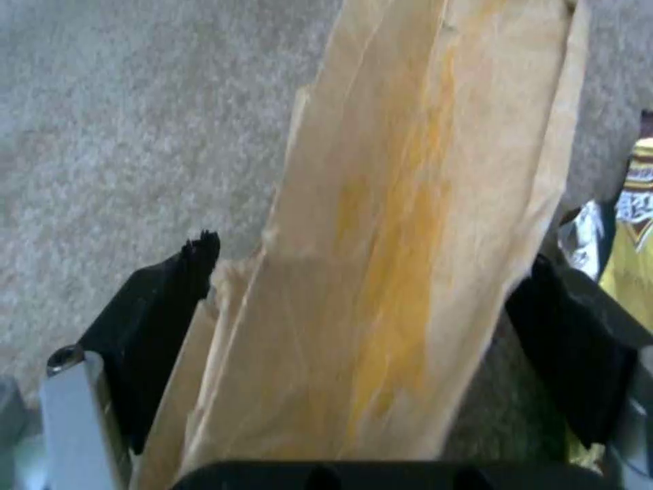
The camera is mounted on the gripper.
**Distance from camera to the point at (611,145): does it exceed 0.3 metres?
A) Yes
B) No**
B

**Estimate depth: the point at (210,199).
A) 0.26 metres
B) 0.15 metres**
B

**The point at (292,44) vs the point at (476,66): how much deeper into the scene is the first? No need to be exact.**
0.03 metres

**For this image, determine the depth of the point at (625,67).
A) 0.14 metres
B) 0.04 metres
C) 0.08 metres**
A

